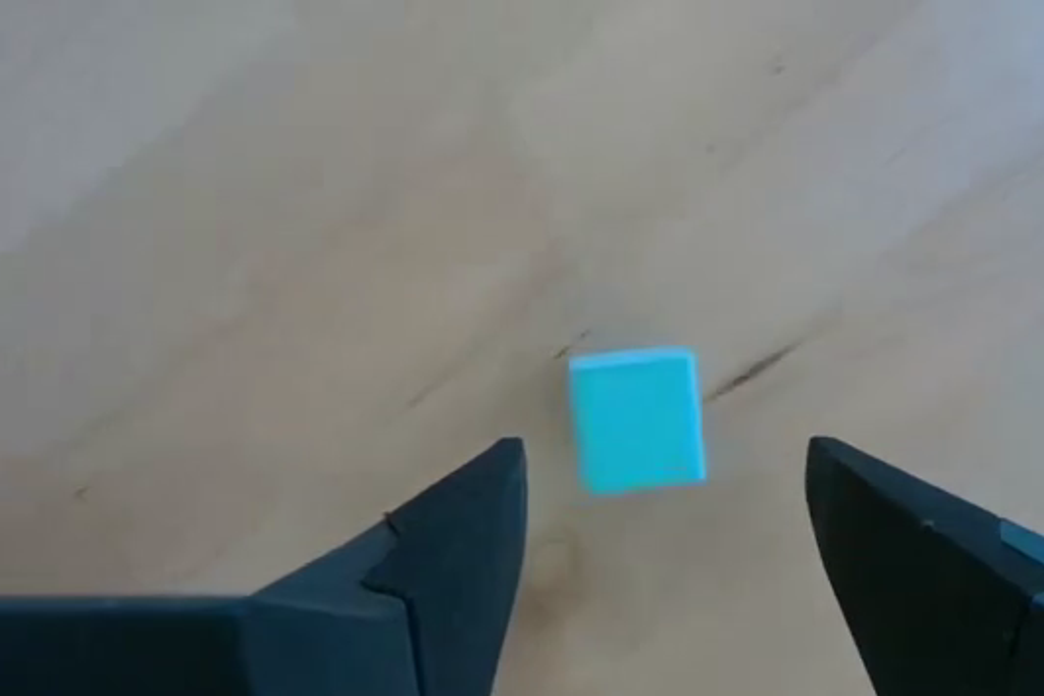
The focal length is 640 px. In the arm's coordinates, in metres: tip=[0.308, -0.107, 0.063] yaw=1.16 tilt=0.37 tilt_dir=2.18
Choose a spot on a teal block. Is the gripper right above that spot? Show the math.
Teal block: pixel (634, 385)
Going straight down, the gripper lands at: (607, 434)
Offset right in the image ≈ 0.006 m
Offset up in the image ≈ 0.013 m
Image right, in the arm's axes = (cos(yaw), sin(yaw)) = (cos(1.16), sin(1.16)) = (0.399, 0.917)
Image up, in the arm's axes = (-sin(yaw), cos(yaw)) = (-0.917, 0.399)
Move = offset right × image right + offset up × image up = 0.006 × (0.399, 0.917) + 0.013 × (-0.917, 0.399) = (-0.010, 0.011) m
Goal = tip + move = (0.308, -0.107) + (-0.010, 0.011) = (0.298, -0.096) m
Distance to move = √((-0.010)² + 0.011²) = 0.015 m
Lined up (within 0.02 m)? 0.015 < 0.02, so yes
